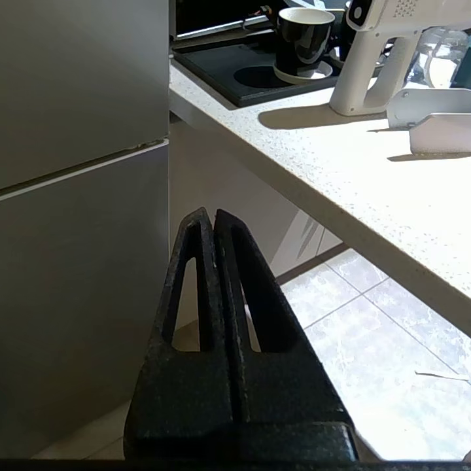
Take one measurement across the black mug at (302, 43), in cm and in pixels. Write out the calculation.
Physical span ≈ 8.3 cm
Edge pixels: (277, 42), (327, 44)
Span in pixels = √((327 − 277)² + (44 − 42)²) = 50 px
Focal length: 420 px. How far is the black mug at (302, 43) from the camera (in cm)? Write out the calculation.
Depth = focal length × physical span / span in pixels = 420 × 8.3 / 50 = 69.7 cm
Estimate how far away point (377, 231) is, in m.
0.47
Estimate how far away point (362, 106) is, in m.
0.65
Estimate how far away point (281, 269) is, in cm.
143.1
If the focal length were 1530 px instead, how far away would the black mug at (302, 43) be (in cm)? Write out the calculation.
Depth = focal length × physical span / span in pixels = 1530 × 8.3 / 50 = 254.0 cm
